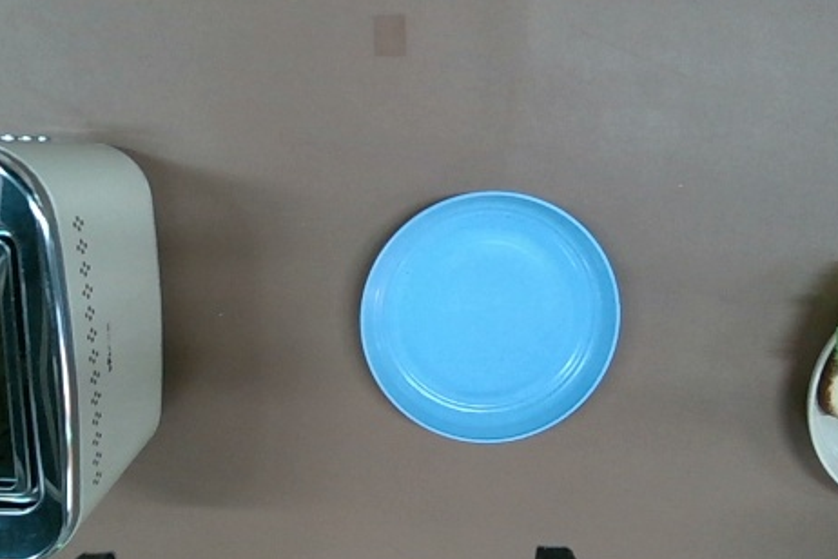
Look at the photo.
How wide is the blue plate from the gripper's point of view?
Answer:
19.9 centimetres
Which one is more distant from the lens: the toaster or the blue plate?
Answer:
the blue plate
